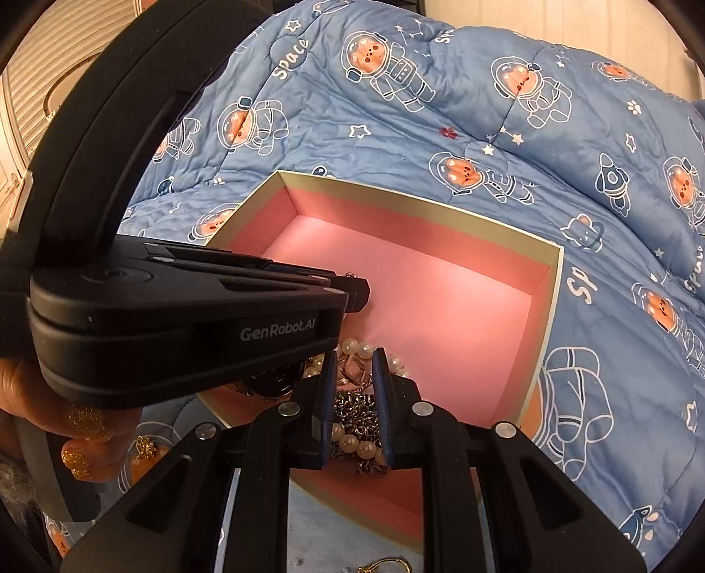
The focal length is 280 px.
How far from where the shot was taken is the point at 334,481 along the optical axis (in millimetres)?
111

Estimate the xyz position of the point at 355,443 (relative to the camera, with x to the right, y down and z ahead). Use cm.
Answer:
(0.1, 7.7, 11.9)

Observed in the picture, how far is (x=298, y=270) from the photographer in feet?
0.449

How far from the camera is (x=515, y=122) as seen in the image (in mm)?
224

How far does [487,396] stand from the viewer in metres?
0.125

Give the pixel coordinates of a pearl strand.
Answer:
(358, 446)

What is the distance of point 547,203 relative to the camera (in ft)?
0.743

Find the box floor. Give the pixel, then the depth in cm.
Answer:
(434,291), 16.4 cm

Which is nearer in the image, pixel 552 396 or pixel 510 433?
pixel 510 433

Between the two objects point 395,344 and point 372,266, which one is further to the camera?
point 372,266

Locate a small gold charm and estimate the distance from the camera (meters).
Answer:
(146,448), 0.122 meters

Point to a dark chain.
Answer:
[356,407]

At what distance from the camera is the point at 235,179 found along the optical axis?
0.320m

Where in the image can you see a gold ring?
(385, 565)

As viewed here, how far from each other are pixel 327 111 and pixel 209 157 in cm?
17.9

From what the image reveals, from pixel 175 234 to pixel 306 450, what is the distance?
29.1cm

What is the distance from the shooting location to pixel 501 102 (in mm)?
222

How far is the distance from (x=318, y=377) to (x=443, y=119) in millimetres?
320

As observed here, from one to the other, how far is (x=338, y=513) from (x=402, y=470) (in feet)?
0.179

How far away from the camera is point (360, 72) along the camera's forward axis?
26.8 cm

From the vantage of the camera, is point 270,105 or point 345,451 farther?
point 270,105

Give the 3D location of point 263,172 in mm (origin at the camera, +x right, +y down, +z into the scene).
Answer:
(-116, -147, 321)
